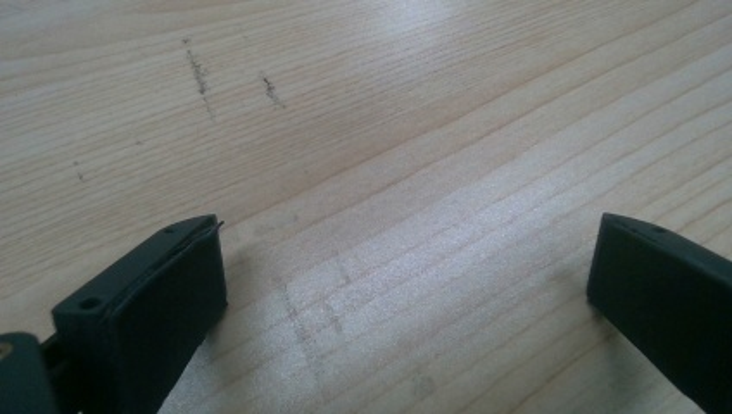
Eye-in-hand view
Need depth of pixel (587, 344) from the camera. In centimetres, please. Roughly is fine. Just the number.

9

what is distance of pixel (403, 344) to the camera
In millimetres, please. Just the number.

92

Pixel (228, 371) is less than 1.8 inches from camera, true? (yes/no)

No

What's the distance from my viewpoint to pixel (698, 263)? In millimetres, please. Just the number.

62

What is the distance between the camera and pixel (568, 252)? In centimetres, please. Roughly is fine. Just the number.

10

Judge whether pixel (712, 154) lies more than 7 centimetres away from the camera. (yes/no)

Yes

